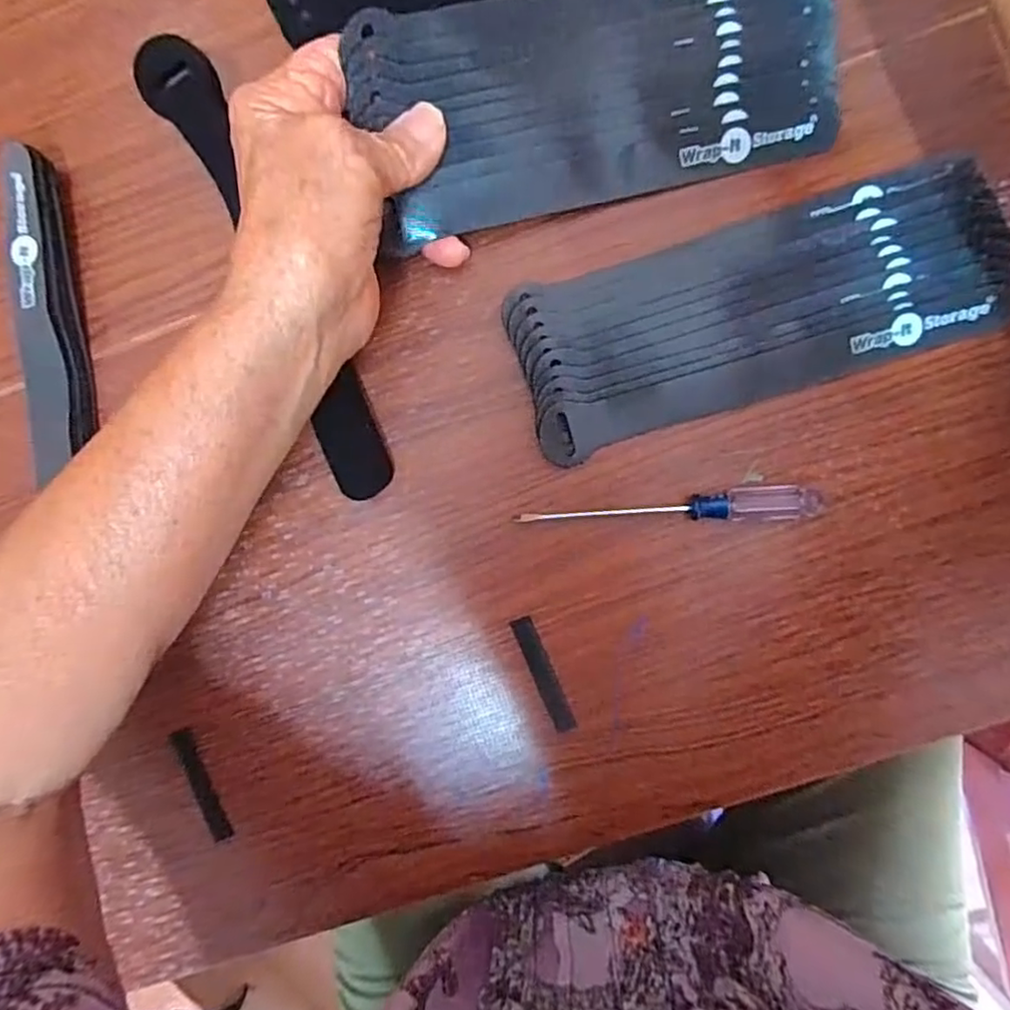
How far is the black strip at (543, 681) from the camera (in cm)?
28.8
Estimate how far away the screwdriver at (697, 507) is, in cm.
27.7
